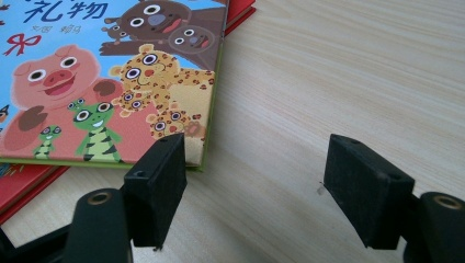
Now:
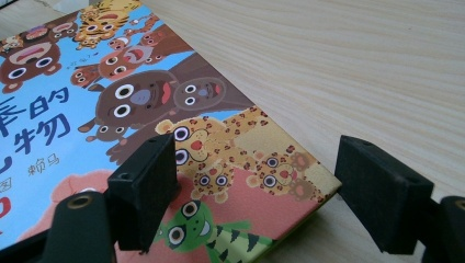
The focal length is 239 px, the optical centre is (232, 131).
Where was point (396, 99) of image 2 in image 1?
out of view
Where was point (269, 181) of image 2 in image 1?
moved
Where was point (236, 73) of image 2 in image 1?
out of view
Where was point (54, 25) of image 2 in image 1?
out of view
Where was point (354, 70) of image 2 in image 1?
out of view
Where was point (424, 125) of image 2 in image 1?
out of view
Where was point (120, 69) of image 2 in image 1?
out of view
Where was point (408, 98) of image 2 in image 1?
out of view
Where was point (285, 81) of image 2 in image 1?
out of view
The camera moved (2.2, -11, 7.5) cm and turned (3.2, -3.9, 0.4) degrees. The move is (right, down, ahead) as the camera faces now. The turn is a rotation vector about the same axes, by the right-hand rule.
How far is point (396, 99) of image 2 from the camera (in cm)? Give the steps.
In image 1: out of view, so can't triangulate
Depth ≈ 14.7 cm
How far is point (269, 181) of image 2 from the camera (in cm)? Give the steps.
In image 1: it moved, so can't triangulate
Depth ≈ 8.9 cm
